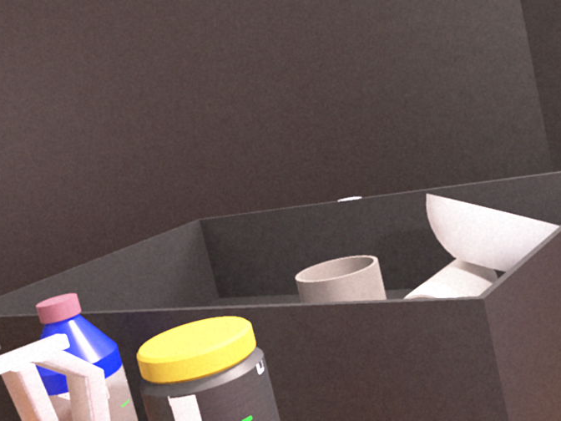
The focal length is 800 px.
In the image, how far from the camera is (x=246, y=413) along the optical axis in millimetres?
431

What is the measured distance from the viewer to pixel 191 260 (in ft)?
3.66

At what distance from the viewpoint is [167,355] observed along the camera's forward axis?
1.408 feet

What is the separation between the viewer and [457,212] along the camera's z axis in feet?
2.17

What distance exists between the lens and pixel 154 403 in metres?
0.43

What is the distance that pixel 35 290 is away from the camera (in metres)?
0.92

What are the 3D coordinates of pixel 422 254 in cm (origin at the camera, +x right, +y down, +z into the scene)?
(16.6, 5.1, 93.4)

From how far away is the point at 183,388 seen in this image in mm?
425

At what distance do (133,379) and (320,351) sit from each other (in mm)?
201

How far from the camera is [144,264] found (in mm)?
1046

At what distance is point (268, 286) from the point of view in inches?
42.85

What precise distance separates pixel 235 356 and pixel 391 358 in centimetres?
12.5

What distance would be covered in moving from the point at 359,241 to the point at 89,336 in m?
0.46

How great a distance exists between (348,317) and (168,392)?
14.4 centimetres

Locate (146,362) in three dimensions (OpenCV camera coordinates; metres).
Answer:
(-0.072, 0.082, 0.433)

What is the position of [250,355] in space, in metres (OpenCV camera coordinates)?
(-0.017, 0.081, 0.446)
